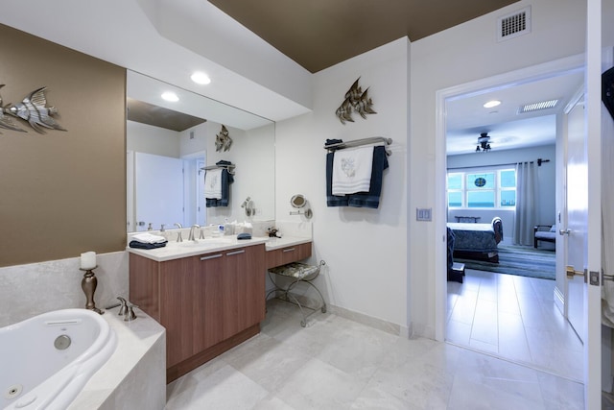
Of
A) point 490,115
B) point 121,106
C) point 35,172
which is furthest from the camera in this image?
point 490,115

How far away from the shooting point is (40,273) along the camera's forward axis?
154 centimetres

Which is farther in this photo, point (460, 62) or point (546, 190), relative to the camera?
point (546, 190)

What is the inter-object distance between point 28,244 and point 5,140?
615 mm

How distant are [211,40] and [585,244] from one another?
2.48m

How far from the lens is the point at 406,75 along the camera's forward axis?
86.3 inches

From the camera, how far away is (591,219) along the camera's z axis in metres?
1.02

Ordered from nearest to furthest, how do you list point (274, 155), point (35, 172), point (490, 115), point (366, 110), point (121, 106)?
1. point (35, 172)
2. point (121, 106)
3. point (366, 110)
4. point (274, 155)
5. point (490, 115)

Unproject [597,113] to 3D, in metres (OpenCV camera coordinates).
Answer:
(1.18, -0.37, 1.02)

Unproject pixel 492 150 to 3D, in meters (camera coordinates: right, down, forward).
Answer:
(5.06, -1.49, 6.82)

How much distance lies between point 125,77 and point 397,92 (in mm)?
2209

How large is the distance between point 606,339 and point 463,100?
2.60 meters

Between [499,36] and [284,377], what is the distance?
2921 millimetres

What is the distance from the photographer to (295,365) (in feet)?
6.09

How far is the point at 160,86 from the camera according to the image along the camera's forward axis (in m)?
2.13

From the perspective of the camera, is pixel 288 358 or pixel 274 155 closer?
pixel 288 358

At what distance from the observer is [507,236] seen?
686cm

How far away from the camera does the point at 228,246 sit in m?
1.95

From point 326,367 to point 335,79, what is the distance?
2.63 meters

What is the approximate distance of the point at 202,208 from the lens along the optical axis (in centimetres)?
254

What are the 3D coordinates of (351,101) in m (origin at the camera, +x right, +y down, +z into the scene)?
(0.44, -1.03, 2.49)

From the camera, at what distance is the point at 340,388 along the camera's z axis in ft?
5.33

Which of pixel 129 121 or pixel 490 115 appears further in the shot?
pixel 490 115
